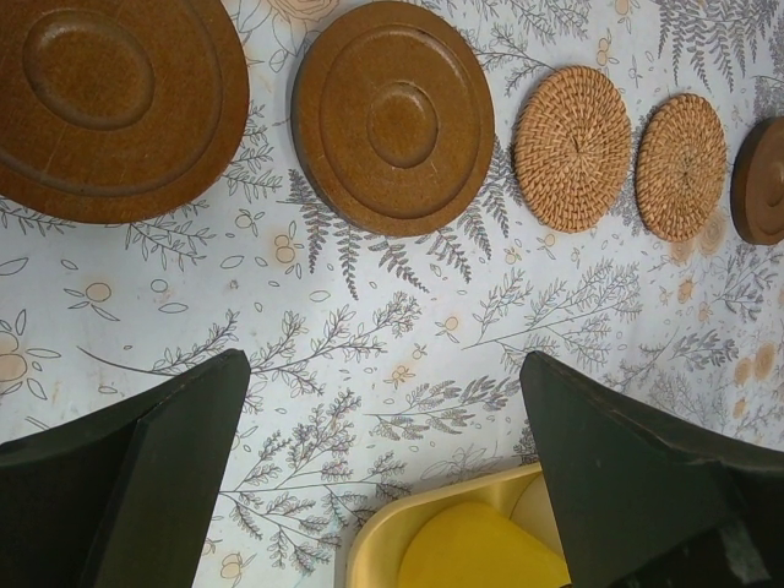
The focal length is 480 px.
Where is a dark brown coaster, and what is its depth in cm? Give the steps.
Pixel: (757, 177)
Endpoints: (757, 125), (757, 243)
Size in the image = 243 − 125 = 118 px
Real size ≈ 9.7 cm
Distance = focal length × real size / size in the image = 480 × 9.7 / 118 = 39.5 cm
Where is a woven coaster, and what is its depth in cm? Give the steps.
Pixel: (572, 143)
Endpoints: (572, 67), (572, 232)
Size in the image = 232 − 67 = 165 px
Real size ≈ 9.7 cm
Distance = focal length × real size / size in the image = 480 × 9.7 / 165 = 28.2 cm
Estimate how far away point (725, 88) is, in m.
0.367
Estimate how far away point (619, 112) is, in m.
0.304
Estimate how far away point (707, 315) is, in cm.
40.9
